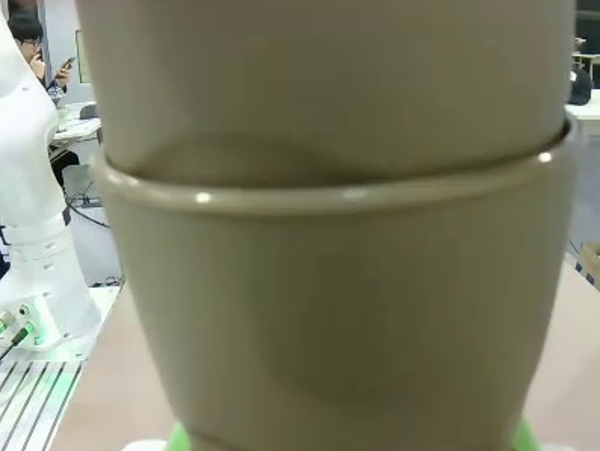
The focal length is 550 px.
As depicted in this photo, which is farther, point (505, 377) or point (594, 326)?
point (594, 326)

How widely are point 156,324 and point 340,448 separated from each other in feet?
0.102

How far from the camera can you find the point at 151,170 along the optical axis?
61 millimetres

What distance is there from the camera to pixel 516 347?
7.1cm

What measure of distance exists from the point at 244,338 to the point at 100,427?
17.75 inches

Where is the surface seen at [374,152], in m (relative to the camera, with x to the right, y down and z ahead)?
(0.007, -0.007, 0.054)

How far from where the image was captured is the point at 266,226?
0.187 feet

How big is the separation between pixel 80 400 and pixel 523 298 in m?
0.510

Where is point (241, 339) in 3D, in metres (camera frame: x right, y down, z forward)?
(-0.007, 0.014, 0.065)

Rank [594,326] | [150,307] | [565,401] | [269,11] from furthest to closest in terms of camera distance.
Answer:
[594,326], [565,401], [150,307], [269,11]

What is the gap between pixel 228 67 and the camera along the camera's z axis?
0.170 feet

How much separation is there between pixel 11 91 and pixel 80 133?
1705 millimetres

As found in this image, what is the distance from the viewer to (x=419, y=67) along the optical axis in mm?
50

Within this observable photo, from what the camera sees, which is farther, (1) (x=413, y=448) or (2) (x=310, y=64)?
(1) (x=413, y=448)

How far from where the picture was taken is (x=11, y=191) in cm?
69.3

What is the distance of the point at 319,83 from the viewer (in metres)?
0.051

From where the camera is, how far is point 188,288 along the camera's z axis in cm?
6.5

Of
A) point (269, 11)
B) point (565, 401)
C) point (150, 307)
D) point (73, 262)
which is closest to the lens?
point (269, 11)

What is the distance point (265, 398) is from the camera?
69 millimetres

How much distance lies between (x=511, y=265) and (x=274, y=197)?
30 millimetres

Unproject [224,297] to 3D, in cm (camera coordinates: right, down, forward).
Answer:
(-0.9, 0.8, 6.3)

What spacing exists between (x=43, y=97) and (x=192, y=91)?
0.777m

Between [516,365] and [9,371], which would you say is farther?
[9,371]
